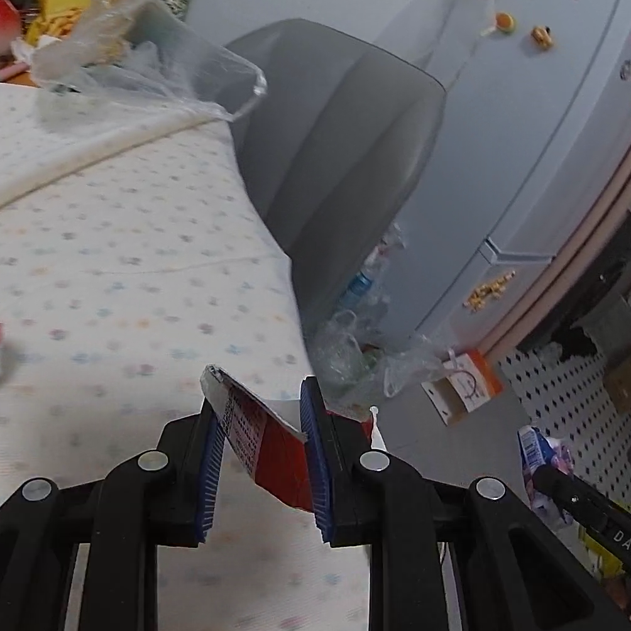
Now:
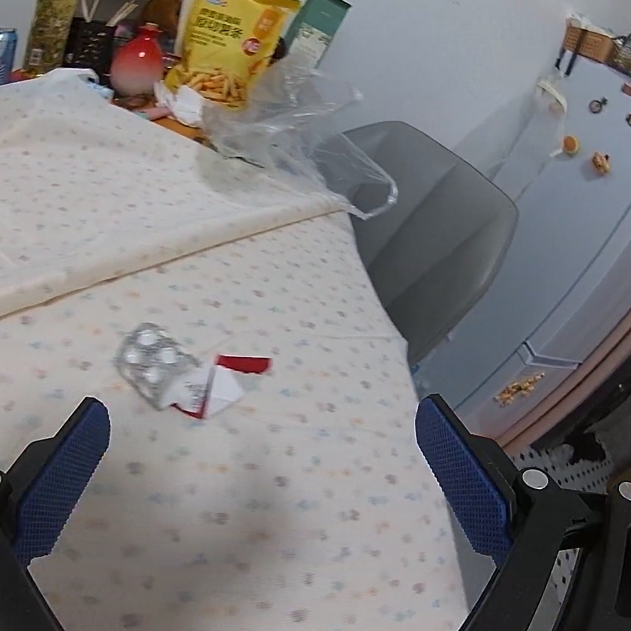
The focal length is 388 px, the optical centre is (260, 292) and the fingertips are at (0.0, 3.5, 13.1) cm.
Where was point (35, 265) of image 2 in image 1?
out of view
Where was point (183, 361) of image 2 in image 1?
out of view
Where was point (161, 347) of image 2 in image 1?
out of view
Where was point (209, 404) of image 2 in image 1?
out of view
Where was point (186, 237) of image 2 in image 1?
out of view
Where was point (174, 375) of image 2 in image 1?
out of view
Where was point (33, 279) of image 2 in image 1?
out of view
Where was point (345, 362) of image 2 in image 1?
[179, 302]
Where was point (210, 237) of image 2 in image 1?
[14, 186]
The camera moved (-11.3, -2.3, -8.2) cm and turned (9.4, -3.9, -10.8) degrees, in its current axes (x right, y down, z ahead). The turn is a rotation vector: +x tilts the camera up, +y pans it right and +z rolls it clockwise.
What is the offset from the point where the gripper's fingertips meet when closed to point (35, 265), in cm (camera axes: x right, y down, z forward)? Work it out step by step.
Same point in image 1: out of view, so can't triangulate
Estimated depth ≈ 24.5 cm
Right of the camera ≈ -16.2 cm
Down from the camera ≈ -1.9 cm
From the fingertips = (right, down, depth) - fingertips = (-16.2, -1.9, 24.5) - (0.0, 3.5, 13.1) = (-16.2, -5.4, 11.4) cm
Between the fingers? no
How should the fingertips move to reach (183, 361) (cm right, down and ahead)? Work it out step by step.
Same point in image 1: out of view, so can't triangulate
Estimated depth ≈ 21.7 cm
Right of the camera = (x - centre x) × depth / focal length = (183 - 260) × 21.7 / 388 = -4.3 cm
Down from the camera = (y - centre y) × depth / focal length = (361 - 292) × 21.7 / 388 = 3.9 cm
From the fingertips = (right, down, depth) - fingertips = (-4.3, 3.9, 21.7) - (0.0, 3.5, 13.1) = (-4.3, 0.4, 8.6) cm
Between the fingers? no
